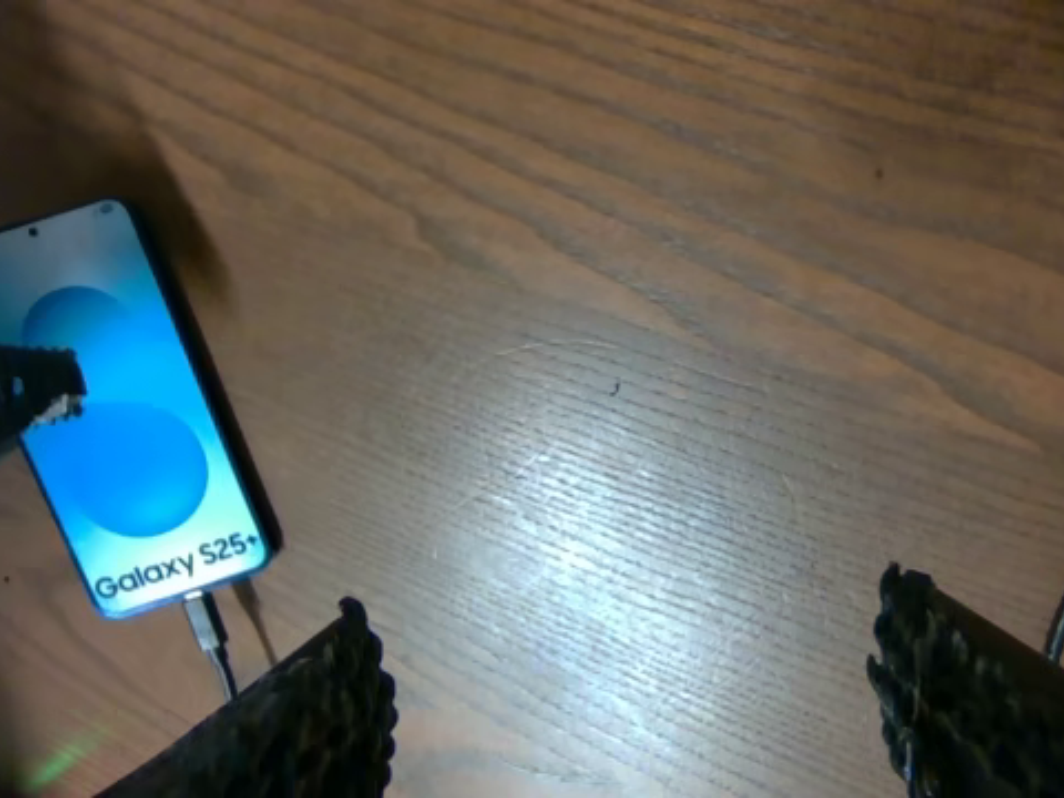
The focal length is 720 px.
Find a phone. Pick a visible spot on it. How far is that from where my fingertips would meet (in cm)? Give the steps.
Where the fingertips would meet: at (605, 659), depth ≈ 9.5 cm
Phone: at (60, 280), depth ≈ 27.3 cm
Forward = object depth - fingertip depth = 27.3 - 9.5 = 17.8 cm
Right of the fingertips ≈ -20.9 cm
Down from the fingertips ≈ -7.9 cm
Total distance = √(forward² + right² + down²) = √(17.8² + (-20.9)² + (-7.9)²) = 28.6 cm
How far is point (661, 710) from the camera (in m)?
0.266
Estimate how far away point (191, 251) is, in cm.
27.5
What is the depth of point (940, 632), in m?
0.080
